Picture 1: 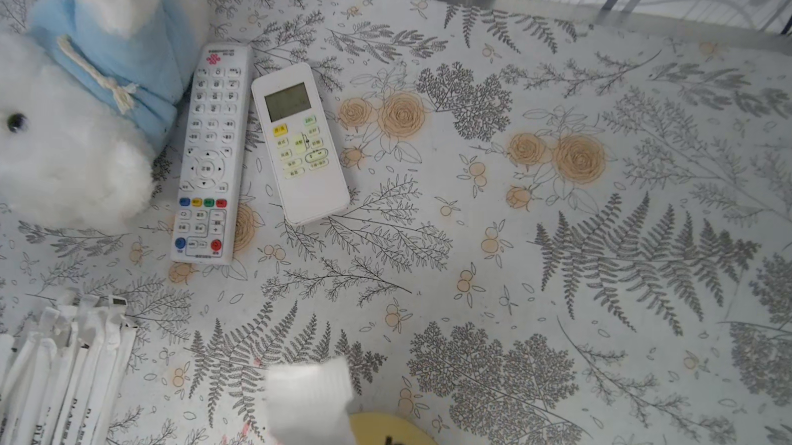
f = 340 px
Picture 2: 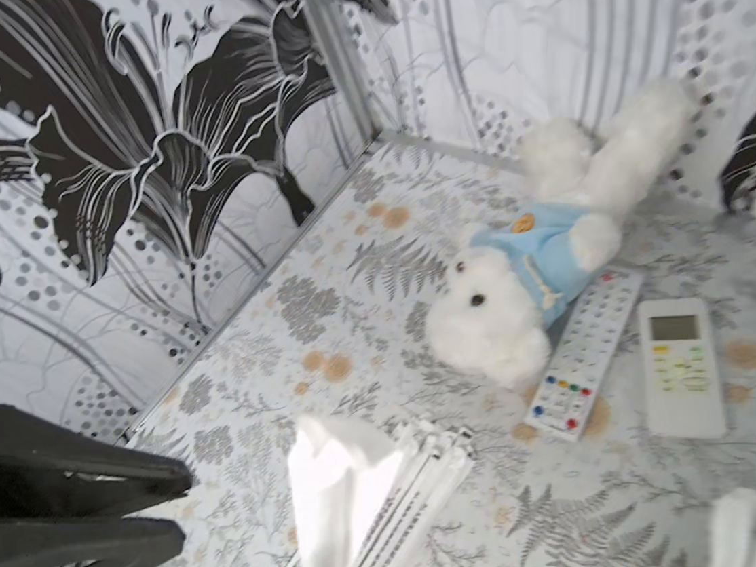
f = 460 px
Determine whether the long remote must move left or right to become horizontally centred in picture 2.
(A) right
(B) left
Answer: B
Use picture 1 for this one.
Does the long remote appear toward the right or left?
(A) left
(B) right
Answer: A
